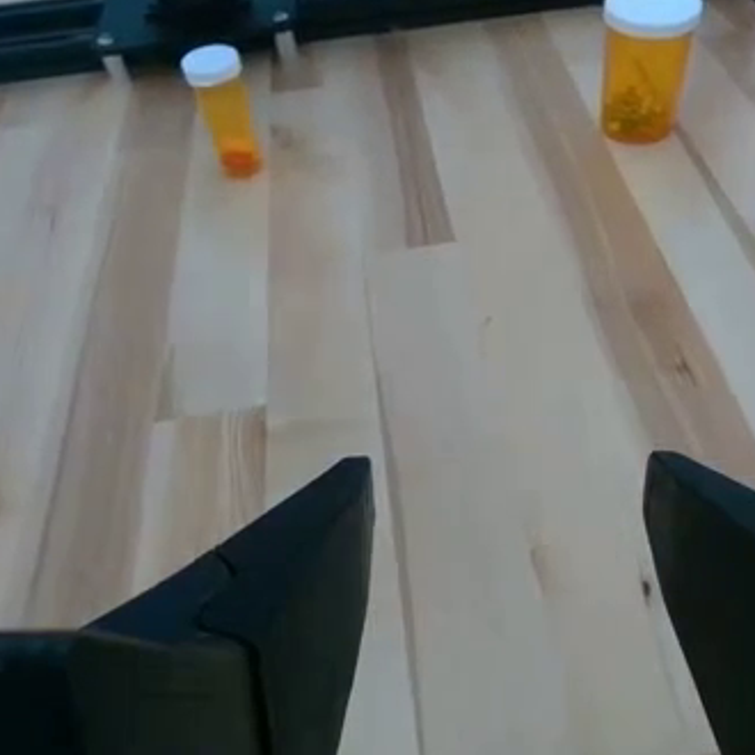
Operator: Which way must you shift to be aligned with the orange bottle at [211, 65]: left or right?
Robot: left
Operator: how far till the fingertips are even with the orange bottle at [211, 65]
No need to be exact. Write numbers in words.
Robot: two hundred seventy-five millimetres
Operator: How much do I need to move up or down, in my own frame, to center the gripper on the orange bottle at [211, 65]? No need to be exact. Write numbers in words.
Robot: sixty-seven millimetres up
